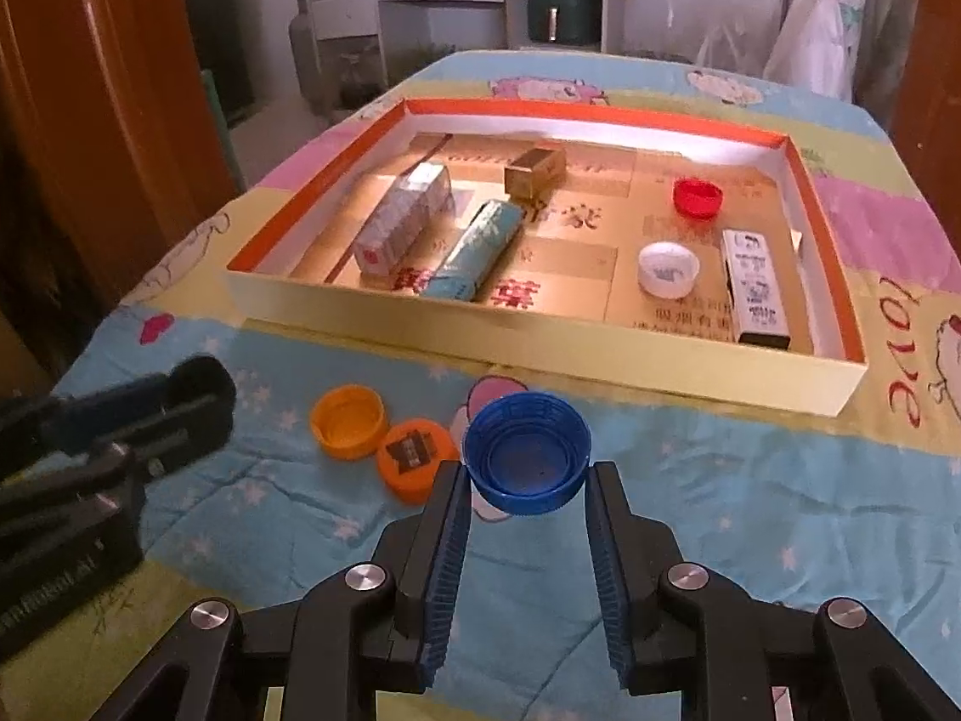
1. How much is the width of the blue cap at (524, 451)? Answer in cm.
That'd be about 3 centimetres.
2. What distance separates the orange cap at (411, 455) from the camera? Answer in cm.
I'd say 18 centimetres.
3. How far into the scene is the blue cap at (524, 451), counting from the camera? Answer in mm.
Estimated at 128 millimetres.
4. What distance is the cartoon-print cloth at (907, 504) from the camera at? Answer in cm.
About 17 centimetres from the camera.
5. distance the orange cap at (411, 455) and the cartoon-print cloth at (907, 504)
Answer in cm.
That's roughly 20 centimetres.
